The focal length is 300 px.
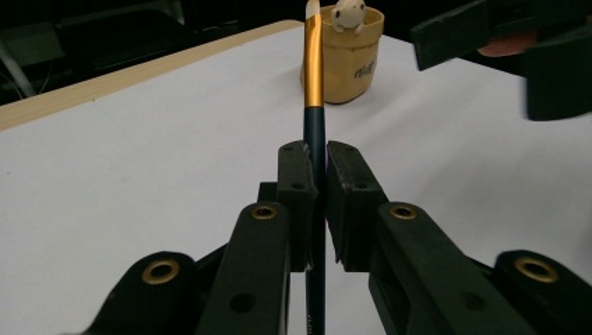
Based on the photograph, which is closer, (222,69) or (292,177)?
(292,177)

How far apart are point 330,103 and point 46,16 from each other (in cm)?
146.1

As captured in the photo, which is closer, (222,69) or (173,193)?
(173,193)

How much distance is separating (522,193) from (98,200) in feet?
1.059

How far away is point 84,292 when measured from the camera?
0.173m

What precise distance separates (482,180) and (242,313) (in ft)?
0.825

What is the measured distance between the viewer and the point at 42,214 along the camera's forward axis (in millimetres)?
212

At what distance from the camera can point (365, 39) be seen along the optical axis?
283 mm

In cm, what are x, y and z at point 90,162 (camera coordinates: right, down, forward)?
(-17.2, -0.4, 25.2)

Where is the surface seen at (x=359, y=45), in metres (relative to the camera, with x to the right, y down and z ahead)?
(0.059, -0.114, 0.282)

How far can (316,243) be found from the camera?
9.3 cm

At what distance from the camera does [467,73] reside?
38.2 cm

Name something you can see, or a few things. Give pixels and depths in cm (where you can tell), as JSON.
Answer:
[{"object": "tan cup", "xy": [345, 59], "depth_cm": 28.7}, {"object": "paintbrush", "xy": [314, 84]}]

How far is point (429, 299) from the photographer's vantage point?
2.01 inches

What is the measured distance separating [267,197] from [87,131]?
10.75 inches

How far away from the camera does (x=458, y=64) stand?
0.399m

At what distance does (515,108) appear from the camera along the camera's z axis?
323 millimetres

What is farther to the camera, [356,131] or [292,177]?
[356,131]
